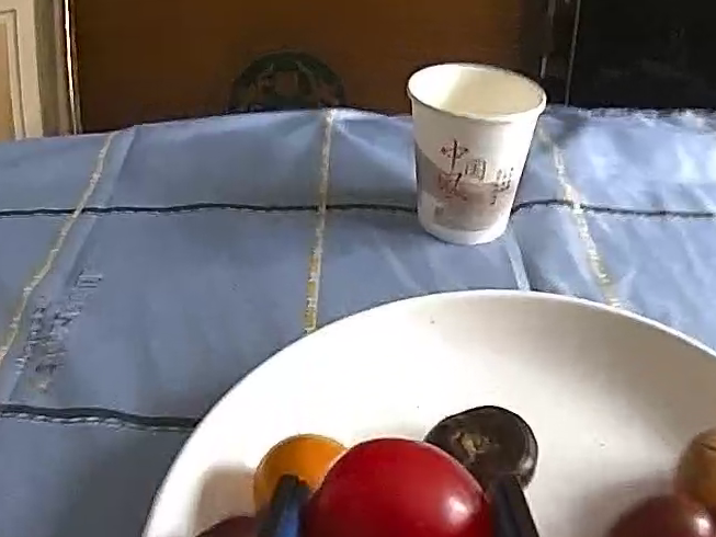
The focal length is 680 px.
Suppose the paper cup moved straight down the image without any sideways drift. Would it end up in the left half of the frame?
a) no b) yes
Answer:
a
To drag the paper cup toward the middle of the image, which side of it do you hold, left or right?
a) left b) right
Answer:
a
If a printer prints this photo starting from its top edge, which of the red tomato @ (399, 524) or the paper cup gets printed first?
a) the red tomato b) the paper cup
Answer:
b
Which of the red tomato @ (399, 524) or the paper cup survives longer if the picture is cropped upward from its bottom?
a) the paper cup b) the red tomato
Answer:
a
